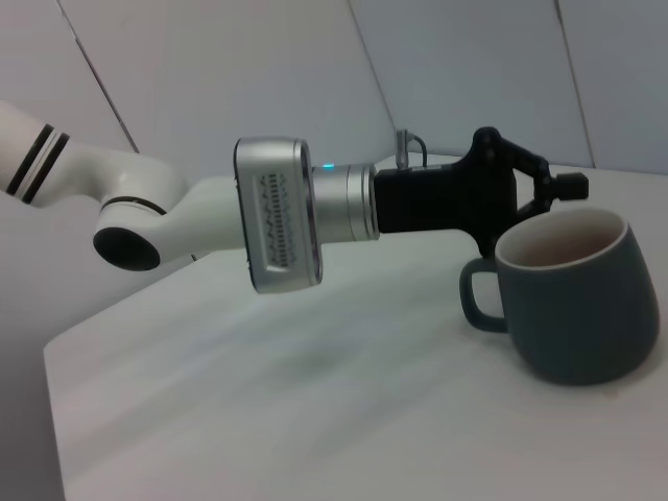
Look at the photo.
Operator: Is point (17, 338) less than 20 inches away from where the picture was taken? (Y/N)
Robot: N.
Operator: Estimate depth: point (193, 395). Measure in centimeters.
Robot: The depth is 56.5 centimeters.
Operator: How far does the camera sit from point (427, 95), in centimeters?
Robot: About 86.5 centimeters from the camera.
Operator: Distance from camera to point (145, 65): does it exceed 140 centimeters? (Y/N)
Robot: N.
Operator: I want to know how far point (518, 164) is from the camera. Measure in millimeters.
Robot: Somewhere near 438 millimeters.
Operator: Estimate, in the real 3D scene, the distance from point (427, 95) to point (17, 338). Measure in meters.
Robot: Somewhere around 0.631 meters.
